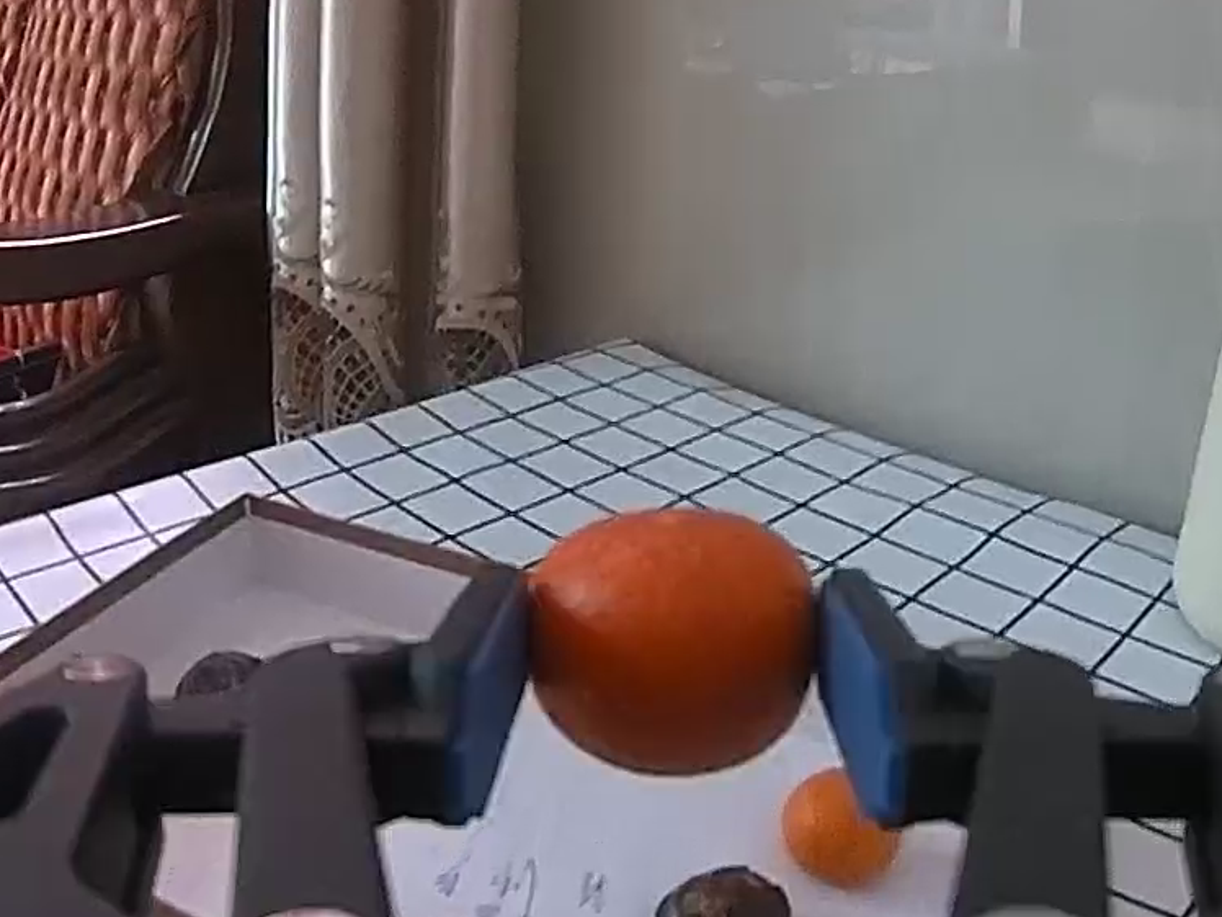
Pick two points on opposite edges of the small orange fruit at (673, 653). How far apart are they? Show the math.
Real size ≈ 3.0 cm
Endpoints: (673, 510), (673, 773)
Size in the image = 773 − 510 = 263 px
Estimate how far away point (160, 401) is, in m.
0.970
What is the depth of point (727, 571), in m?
0.129
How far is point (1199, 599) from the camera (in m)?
0.515
